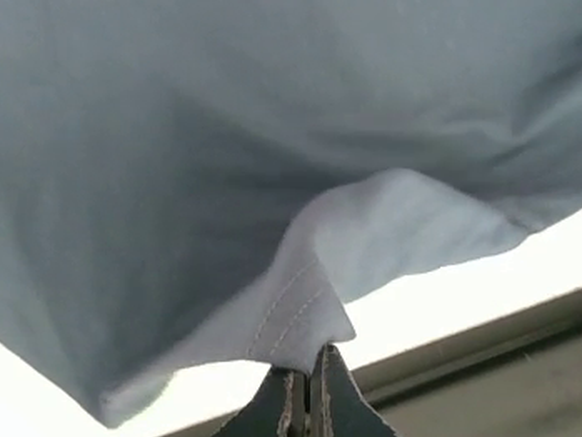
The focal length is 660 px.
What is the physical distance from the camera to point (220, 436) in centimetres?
9.0

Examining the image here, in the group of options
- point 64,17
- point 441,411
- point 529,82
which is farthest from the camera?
point 441,411

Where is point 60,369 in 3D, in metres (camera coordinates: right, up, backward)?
(-0.113, -0.075, -0.320)

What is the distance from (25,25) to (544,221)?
275mm

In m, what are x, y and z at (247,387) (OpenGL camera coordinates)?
(-0.023, -0.092, -0.351)

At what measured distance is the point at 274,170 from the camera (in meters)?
0.327

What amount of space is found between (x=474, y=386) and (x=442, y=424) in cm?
3.1

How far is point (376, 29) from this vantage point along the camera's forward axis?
324mm

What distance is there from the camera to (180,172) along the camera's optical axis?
316mm

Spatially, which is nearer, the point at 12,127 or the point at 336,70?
the point at 12,127

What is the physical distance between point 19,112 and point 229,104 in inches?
3.63

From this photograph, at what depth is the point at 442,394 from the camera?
385 mm

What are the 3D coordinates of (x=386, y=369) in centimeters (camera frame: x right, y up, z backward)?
(5.5, -8.8, -37.2)

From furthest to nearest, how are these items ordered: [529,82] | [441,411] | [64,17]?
[441,411], [529,82], [64,17]

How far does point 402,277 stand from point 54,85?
0.200 metres

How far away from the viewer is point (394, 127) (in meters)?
0.335

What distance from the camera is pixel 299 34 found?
1.040 ft

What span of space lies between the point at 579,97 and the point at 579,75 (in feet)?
0.038

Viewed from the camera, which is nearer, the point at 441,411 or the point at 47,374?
the point at 47,374

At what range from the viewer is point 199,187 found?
12.60 inches

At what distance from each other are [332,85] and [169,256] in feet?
0.378

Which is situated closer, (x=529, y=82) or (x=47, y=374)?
(x=47, y=374)

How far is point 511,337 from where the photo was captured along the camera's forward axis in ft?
1.285
